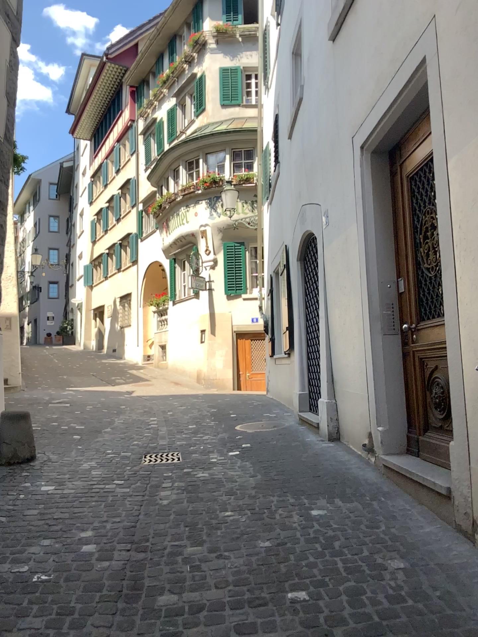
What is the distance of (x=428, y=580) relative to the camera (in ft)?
8.28

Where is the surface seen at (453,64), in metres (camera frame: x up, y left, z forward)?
(1.38, -1.17, 2.91)

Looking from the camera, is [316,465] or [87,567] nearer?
[87,567]

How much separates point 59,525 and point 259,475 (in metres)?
1.69

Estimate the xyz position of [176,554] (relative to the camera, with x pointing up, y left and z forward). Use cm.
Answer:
(-131, 35, 293)

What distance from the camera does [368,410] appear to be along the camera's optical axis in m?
4.64

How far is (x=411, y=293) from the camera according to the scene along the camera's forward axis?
13.6 ft

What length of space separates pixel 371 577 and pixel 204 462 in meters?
2.54

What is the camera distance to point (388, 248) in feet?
14.9

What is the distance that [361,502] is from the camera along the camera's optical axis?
3.61m

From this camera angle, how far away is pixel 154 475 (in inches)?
178

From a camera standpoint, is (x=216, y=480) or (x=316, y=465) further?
(x=316, y=465)

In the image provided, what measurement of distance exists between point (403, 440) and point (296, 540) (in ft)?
5.59

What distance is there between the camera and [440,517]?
10.6 feet

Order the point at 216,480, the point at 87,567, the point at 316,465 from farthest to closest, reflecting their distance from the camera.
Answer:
the point at 316,465 → the point at 216,480 → the point at 87,567

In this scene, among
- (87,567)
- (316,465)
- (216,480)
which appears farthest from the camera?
(316,465)

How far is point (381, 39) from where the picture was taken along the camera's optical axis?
13.3 ft

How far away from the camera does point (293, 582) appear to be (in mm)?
2537

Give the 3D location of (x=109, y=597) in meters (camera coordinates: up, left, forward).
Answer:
(-1.31, 0.61, 2.49)

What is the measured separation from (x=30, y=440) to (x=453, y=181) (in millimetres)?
4136

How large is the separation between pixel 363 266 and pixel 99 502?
2.84m

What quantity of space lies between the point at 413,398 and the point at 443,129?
6.70ft

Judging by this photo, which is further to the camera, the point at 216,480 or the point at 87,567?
the point at 216,480
